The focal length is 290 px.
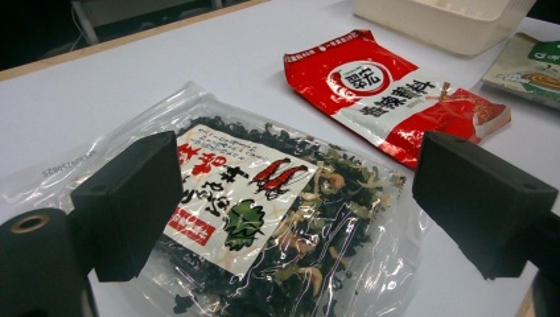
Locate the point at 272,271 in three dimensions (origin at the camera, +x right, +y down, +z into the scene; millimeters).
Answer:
(-3, 64, 160)

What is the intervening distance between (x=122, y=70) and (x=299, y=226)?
1.039ft

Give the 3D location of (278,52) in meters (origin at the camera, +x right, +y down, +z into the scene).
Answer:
(-0.001, -0.145, 0.392)

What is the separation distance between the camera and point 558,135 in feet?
0.912

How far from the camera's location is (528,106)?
310 millimetres

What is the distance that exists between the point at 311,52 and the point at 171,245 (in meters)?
0.274

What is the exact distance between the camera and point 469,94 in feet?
0.985

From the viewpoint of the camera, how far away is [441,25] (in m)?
0.374

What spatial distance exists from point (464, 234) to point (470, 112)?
0.772 feet

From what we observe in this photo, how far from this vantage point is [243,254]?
0.165m

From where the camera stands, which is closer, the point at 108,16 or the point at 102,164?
the point at 102,164

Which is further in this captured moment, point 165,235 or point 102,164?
point 102,164

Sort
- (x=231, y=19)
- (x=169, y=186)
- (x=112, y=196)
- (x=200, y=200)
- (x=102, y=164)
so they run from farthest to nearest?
(x=231, y=19) > (x=102, y=164) > (x=200, y=200) > (x=169, y=186) > (x=112, y=196)

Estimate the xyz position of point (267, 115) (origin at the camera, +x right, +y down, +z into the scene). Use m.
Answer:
(-0.011, -0.043, 0.293)

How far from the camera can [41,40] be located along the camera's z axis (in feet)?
5.479

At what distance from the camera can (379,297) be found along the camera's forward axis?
0.547 feet

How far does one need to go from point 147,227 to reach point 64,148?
0.246 metres

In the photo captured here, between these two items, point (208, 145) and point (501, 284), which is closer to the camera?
point (501, 284)

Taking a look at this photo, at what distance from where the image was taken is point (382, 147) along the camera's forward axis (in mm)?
253

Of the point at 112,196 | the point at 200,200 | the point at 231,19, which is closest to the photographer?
the point at 112,196

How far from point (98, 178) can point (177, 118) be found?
0.734 feet

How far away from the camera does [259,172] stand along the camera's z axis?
0.692 ft
